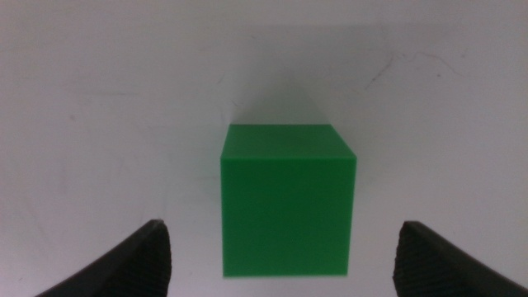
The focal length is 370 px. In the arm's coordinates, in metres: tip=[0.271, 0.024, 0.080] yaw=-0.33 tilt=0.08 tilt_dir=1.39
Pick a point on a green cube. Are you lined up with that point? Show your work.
Green cube: pixel (287, 198)
Where the gripper would land: (282, 218)
Gap right in the image ≈ 0.002 m
Gap up in the image ≈ 0.008 m
Image right, in the arm's axes = (cos(yaw), sin(yaw)) = (cos(-0.33), sin(-0.33)) = (0.946, -0.324)
Image up, in the arm's axes = (-sin(yaw), cos(yaw)) = (0.324, 0.946)
Move = gap right · image right + gap up · image up = 0.002 · (0.946, -0.324) + 0.008 · (0.324, 0.946) = (0.004, 0.007) m
Target = tip + move = (0.271, 0.024) + (0.004, 0.007) = (0.275, 0.031) m
Length of the move = √(0.004² + 0.007²) = 0.008 m
Lined up (within 0.02 m)? 0.008 < 0.02, so yes
